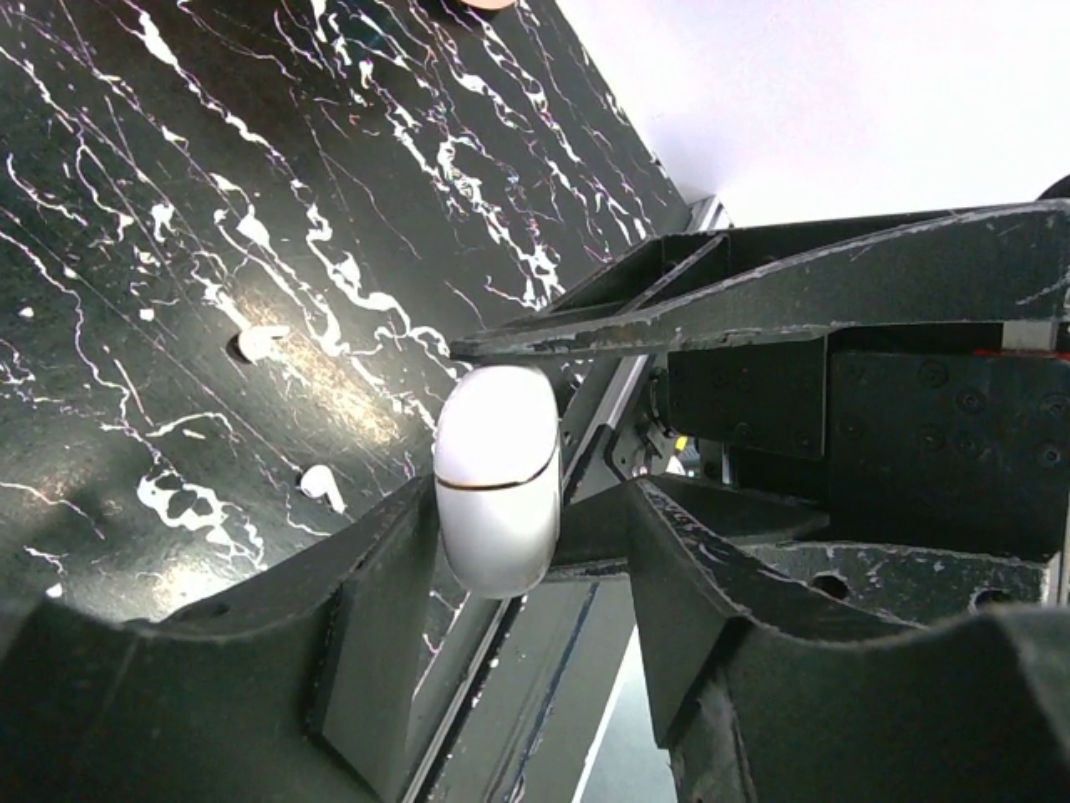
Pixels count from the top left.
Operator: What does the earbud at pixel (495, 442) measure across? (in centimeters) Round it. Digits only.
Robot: 2
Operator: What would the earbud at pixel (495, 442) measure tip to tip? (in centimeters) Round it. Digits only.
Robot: 5
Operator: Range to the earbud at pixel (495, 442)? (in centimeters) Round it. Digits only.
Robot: 12
